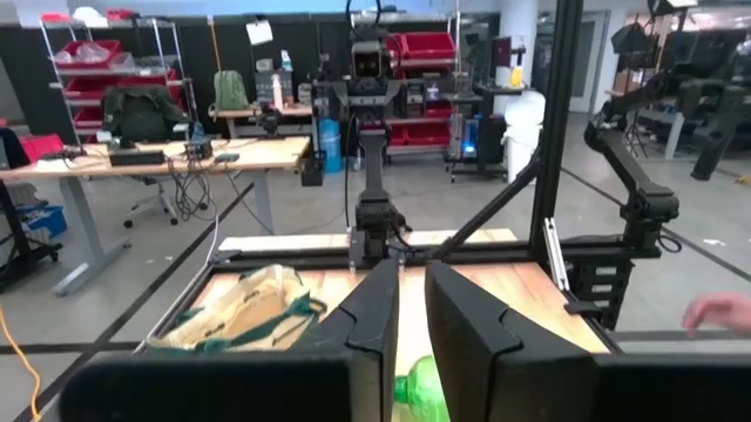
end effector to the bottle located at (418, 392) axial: 261 millimeters.
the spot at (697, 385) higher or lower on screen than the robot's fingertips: Lower.
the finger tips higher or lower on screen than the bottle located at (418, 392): Higher.
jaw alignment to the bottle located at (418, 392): Right 37 millimeters and down 304 millimeters.
